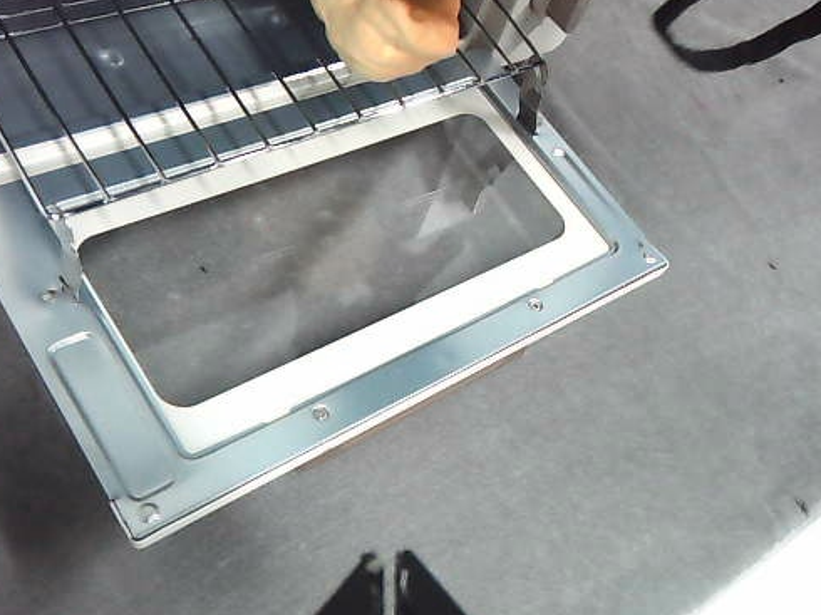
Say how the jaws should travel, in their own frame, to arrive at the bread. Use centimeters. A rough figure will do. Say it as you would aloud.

zero centimetres to the left, ten centimetres up, twenty-four centimetres forward

